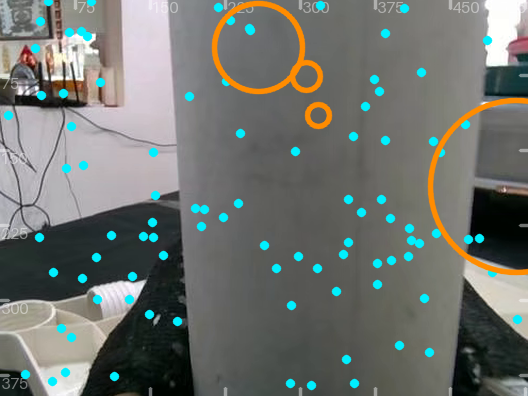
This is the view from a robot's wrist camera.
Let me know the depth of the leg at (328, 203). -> About 5.5 centimeters
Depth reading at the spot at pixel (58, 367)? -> About 29.9 centimeters
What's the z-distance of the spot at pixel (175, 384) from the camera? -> About 5.8 centimeters
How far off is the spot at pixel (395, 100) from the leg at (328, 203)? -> About 1.5 centimeters
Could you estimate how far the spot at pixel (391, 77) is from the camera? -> About 5.3 centimeters
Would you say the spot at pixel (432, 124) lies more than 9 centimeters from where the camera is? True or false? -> False
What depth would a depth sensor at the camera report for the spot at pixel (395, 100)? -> About 5.4 centimeters
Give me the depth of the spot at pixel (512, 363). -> About 6.0 centimeters
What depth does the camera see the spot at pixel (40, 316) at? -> About 33.9 centimeters
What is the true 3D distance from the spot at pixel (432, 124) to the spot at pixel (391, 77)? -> About 0.9 centimeters
